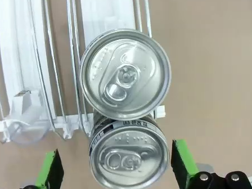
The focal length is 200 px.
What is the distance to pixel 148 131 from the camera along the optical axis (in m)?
0.131

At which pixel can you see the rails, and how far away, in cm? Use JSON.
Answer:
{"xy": [38, 32], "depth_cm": 23.7}

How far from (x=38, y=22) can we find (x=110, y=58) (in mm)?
172

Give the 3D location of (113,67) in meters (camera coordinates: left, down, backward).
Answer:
(0.007, -0.016, -0.118)

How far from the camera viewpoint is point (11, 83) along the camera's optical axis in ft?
0.812

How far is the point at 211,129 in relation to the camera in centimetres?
30.3

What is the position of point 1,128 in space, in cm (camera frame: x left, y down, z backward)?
(18.4, 5.3, -26.4)

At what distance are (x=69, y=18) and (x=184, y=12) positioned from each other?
154mm

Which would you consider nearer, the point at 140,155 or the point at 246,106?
the point at 140,155

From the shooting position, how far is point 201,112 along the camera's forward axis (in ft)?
0.964

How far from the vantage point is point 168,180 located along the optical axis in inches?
12.53

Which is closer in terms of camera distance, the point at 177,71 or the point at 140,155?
the point at 140,155

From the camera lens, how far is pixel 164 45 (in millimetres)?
264

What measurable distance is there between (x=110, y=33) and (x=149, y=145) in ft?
0.249

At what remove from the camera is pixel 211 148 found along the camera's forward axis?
1.025ft

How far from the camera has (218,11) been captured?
10.28 inches

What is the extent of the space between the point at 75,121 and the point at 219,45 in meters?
0.231
